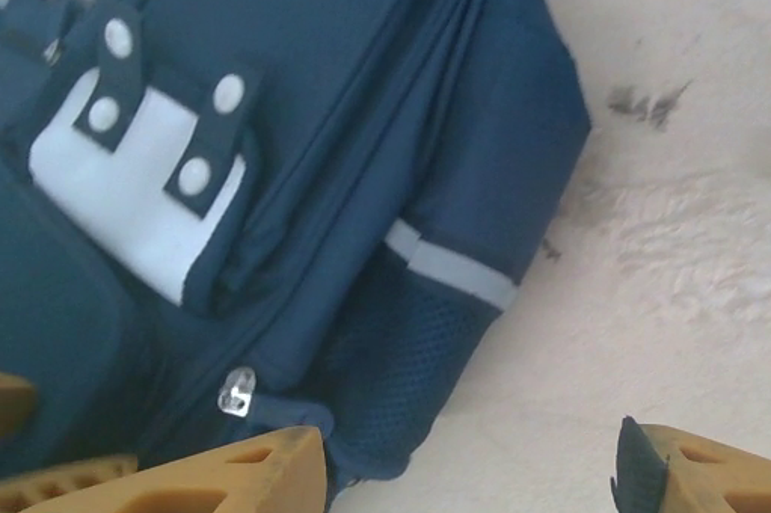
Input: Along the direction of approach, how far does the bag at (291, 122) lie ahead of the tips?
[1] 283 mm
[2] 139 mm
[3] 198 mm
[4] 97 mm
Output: 2
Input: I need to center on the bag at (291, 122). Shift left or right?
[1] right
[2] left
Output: 2
